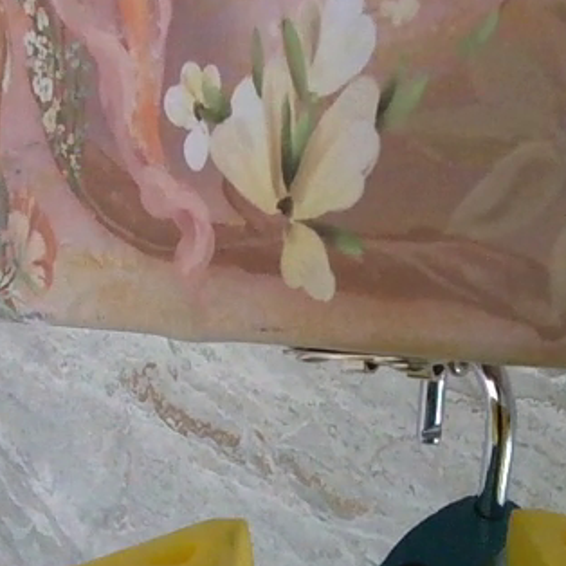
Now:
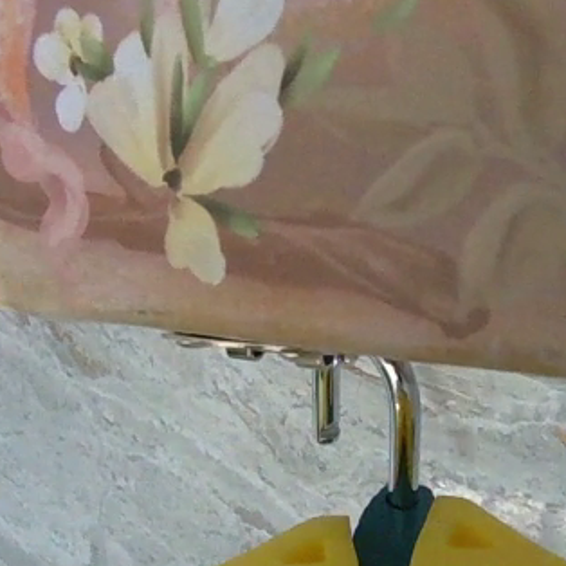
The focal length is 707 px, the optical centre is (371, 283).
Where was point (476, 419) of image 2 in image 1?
out of view
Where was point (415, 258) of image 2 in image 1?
moved
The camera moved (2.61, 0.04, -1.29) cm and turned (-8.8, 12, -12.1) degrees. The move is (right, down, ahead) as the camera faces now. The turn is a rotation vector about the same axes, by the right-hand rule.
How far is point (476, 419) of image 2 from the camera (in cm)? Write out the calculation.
In image 1: out of view, so can't triangulate
Depth by eye ≈ 15.3 cm
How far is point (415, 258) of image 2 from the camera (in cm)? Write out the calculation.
In image 1: it moved, so can't triangulate
Depth by eye ≈ 6.2 cm
